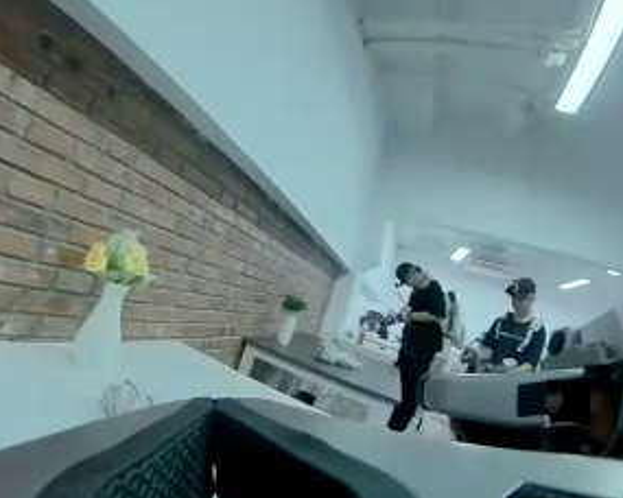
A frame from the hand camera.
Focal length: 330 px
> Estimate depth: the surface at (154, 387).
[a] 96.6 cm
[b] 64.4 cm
b
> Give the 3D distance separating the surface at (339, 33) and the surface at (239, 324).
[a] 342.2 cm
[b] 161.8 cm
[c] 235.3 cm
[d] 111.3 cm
b
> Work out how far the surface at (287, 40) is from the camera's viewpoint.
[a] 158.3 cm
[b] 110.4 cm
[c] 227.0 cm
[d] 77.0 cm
b
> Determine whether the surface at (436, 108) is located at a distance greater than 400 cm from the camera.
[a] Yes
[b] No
b
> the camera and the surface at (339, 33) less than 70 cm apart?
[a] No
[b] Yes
a
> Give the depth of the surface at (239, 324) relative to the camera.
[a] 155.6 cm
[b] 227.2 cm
a
